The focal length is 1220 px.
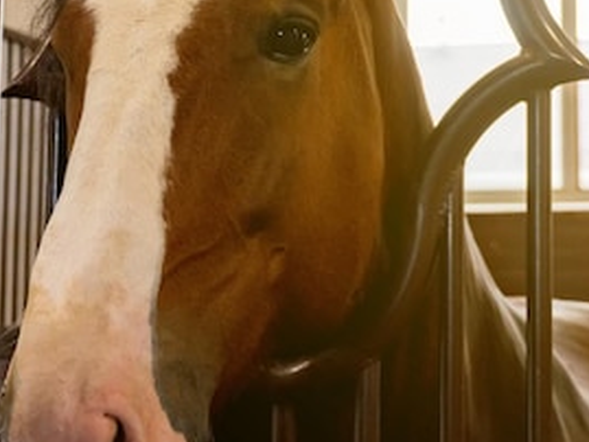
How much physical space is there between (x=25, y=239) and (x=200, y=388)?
409 cm

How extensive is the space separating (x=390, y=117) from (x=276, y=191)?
293mm

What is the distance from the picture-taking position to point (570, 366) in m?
2.22

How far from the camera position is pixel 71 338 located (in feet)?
2.46

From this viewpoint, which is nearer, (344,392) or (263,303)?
(263,303)

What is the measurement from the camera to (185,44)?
2.89 ft

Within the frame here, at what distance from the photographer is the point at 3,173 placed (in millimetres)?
4517

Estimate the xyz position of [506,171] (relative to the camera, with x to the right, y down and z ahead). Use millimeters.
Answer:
(901, -210, 5205)

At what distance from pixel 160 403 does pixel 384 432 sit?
0.45 meters

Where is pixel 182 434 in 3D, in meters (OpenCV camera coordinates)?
(-0.07, 0.14, 0.79)

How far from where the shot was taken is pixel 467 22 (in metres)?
5.16

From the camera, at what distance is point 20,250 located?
4.88m

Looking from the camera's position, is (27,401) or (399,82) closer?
(27,401)

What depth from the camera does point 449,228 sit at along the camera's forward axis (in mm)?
895

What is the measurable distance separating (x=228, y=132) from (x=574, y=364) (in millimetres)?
1525

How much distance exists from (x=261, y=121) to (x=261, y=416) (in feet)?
1.24

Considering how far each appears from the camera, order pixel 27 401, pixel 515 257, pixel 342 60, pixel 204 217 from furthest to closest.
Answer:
pixel 515 257, pixel 342 60, pixel 204 217, pixel 27 401

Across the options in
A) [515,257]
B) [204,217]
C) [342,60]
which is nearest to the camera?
[204,217]

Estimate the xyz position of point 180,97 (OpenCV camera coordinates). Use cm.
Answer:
(-8, -9, 87)

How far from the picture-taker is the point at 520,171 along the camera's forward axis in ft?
17.0

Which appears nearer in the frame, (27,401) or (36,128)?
(27,401)

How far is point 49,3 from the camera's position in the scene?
113 centimetres

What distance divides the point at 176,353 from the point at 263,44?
10.1 inches
